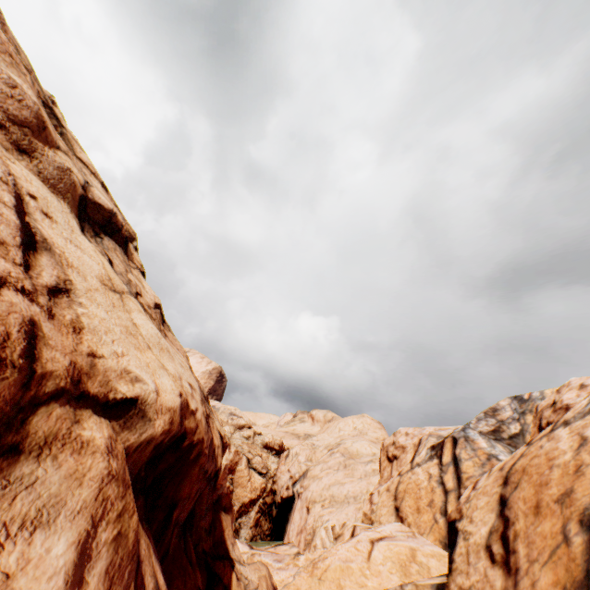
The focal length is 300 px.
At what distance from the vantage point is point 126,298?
23.3 feet

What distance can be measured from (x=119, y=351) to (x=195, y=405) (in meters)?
2.86

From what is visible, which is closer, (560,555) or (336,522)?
(560,555)

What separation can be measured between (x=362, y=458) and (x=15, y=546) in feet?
102

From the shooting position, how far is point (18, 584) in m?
2.55

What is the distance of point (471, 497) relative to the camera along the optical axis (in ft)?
35.9

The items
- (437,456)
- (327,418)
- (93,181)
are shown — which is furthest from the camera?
(327,418)

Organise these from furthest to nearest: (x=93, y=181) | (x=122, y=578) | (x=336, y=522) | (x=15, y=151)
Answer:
(x=336, y=522) > (x=93, y=181) > (x=15, y=151) > (x=122, y=578)

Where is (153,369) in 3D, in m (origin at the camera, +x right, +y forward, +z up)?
(-2.87, 6.01, -1.52)

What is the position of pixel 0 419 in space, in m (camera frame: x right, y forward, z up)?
(-2.81, 2.82, -1.19)

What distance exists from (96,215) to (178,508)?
7883 millimetres

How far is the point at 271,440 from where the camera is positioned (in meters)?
37.5

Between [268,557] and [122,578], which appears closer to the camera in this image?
[122,578]

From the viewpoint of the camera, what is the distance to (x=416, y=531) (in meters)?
17.1

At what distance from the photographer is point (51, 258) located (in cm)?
484

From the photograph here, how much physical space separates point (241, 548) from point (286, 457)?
517 inches

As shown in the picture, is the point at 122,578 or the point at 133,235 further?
the point at 133,235

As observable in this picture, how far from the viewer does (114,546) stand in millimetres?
3587

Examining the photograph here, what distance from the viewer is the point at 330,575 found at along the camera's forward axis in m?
15.1

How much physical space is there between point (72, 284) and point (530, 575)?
1122 cm

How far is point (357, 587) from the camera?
14.2 metres

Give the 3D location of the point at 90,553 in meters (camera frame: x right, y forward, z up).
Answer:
(-2.27, 3.28, -2.87)

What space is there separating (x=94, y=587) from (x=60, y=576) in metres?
0.54
